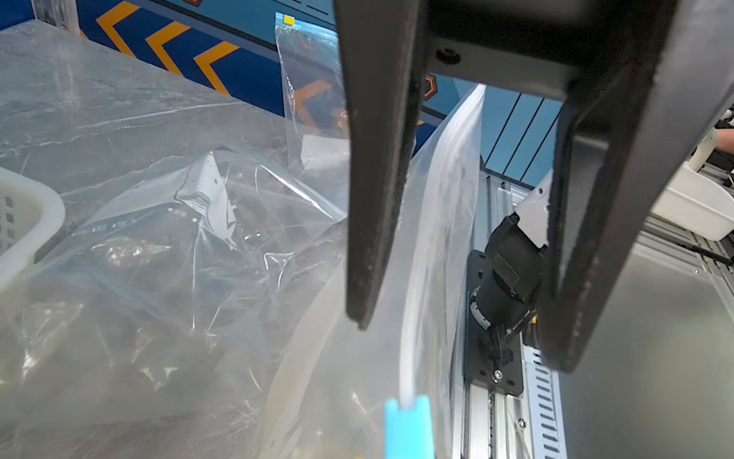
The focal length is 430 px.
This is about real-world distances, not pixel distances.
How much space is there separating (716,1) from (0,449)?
0.456 metres

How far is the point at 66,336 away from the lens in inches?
15.88

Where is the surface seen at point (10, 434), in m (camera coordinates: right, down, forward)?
(-0.255, 0.139, 0.347)

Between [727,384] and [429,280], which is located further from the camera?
[727,384]

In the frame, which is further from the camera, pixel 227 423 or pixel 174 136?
pixel 174 136

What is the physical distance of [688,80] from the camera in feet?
0.248

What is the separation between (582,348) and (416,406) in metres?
0.041

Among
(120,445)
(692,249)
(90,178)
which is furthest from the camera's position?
(692,249)

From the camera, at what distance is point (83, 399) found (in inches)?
14.68

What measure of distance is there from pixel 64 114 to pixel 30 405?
0.371 meters

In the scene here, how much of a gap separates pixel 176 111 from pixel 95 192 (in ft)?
0.619

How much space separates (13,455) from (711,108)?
1.454 ft

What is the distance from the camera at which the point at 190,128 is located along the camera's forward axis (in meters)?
0.644

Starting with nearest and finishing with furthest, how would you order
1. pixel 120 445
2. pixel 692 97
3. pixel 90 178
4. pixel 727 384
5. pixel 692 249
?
pixel 692 97 < pixel 120 445 < pixel 90 178 < pixel 727 384 < pixel 692 249

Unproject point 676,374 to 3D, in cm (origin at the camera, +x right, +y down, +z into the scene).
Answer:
(43.1, 18.9, 55.9)

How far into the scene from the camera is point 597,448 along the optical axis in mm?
451

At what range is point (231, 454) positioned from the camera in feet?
1.212

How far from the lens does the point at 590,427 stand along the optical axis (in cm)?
46.8

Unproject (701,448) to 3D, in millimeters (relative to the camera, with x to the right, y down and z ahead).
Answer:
(406, 248, 484)

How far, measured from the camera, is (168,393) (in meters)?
0.391

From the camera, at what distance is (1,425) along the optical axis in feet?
1.147

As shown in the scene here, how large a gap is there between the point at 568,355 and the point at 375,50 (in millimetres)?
76
